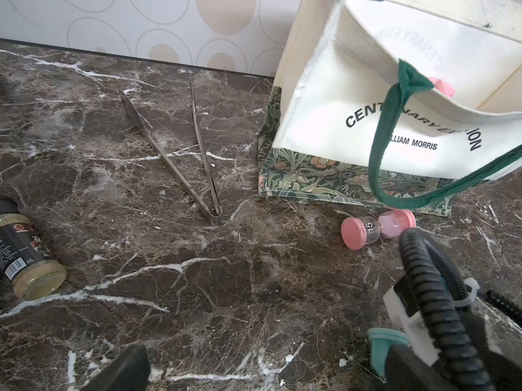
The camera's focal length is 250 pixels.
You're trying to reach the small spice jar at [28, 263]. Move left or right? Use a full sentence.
From the hand's current position, the small spice jar at [28, 263] is to the left.

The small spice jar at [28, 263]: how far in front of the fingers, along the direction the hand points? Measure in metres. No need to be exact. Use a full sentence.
The small spice jar at [28, 263] lies ahead of the gripper tips, along the gripper axis, by 0.13 m.

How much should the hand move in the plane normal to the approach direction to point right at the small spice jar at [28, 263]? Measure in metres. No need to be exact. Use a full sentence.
Aligning the claw with the small spice jar at [28, 263] in the tool frame takes 0.22 m to the left and 0.05 m down.

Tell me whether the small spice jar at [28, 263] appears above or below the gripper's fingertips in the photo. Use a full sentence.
The small spice jar at [28, 263] appears above the gripper's fingertips in the photo.

